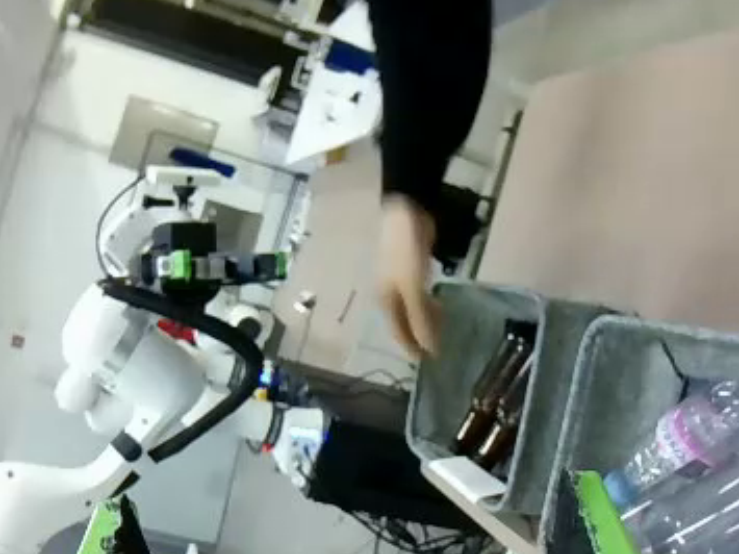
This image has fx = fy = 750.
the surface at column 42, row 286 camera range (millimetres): 5284
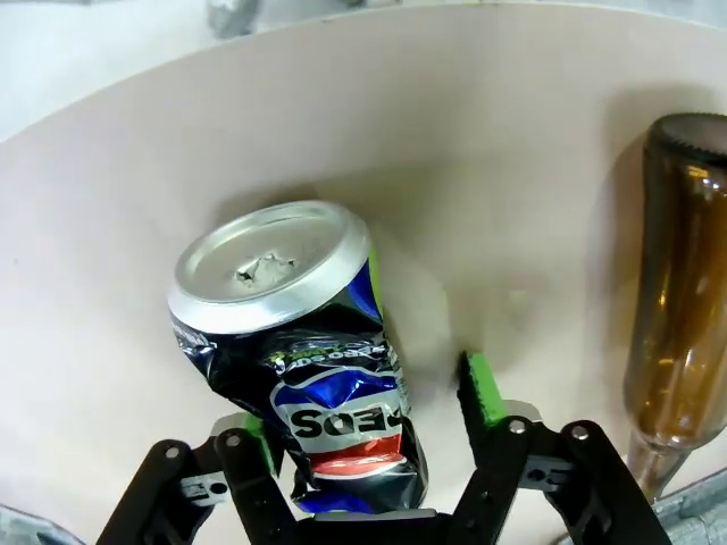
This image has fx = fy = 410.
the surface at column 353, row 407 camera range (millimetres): 106
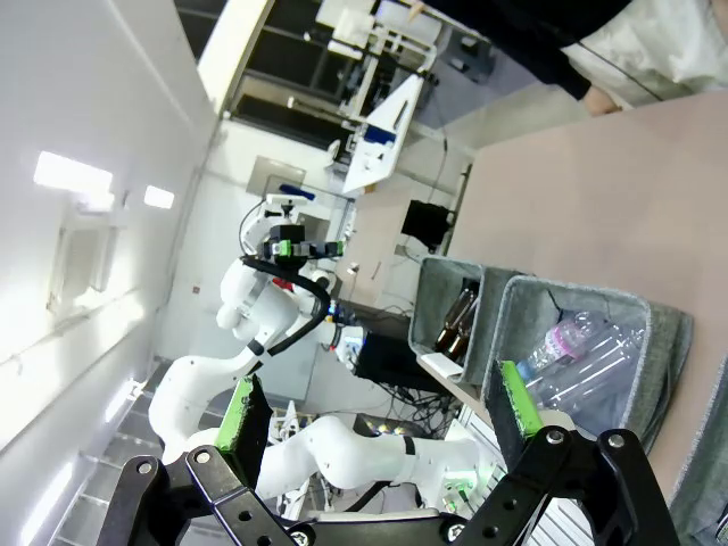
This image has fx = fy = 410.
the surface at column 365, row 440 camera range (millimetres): 898
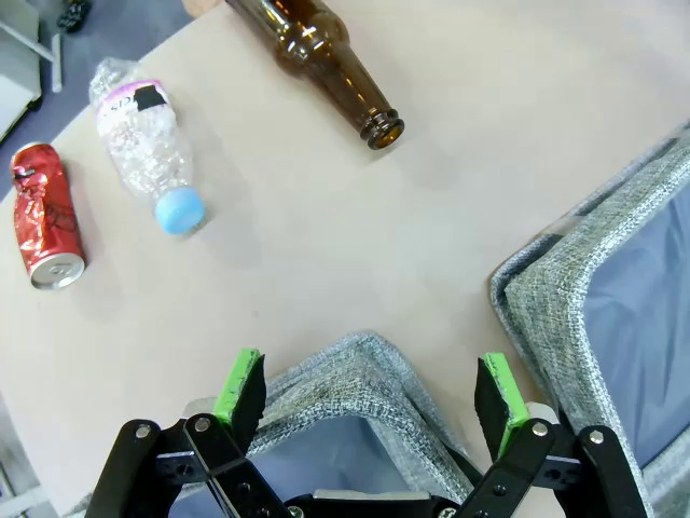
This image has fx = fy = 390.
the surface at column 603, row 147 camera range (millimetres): 227
